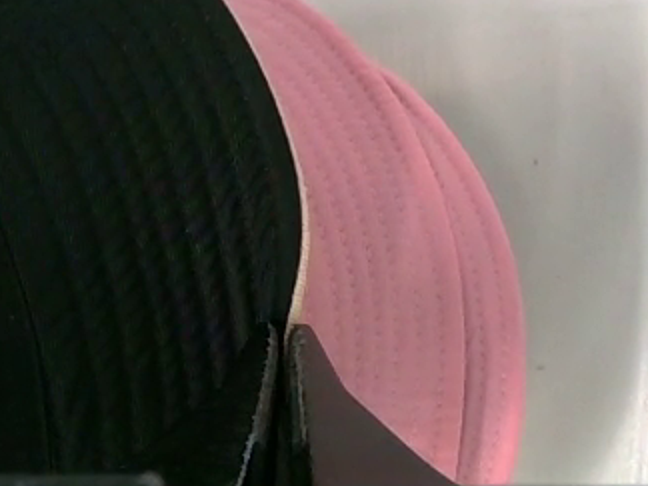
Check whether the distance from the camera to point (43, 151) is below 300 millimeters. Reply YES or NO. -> YES
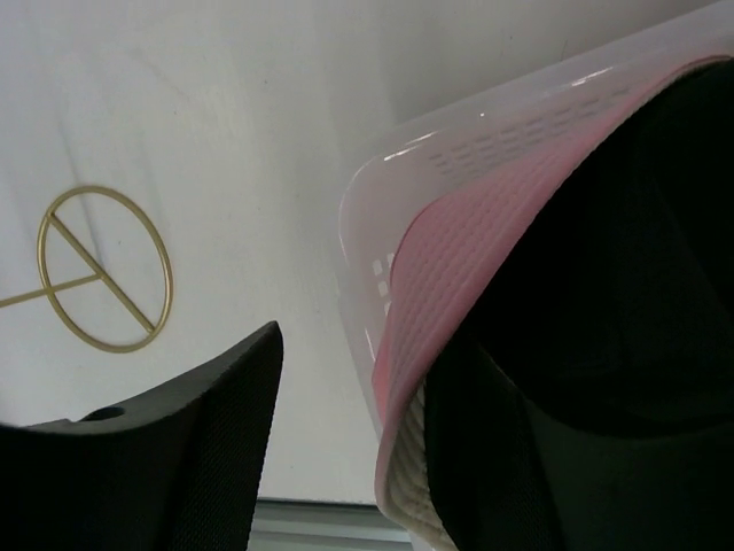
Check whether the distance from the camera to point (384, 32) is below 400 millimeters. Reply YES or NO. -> YES
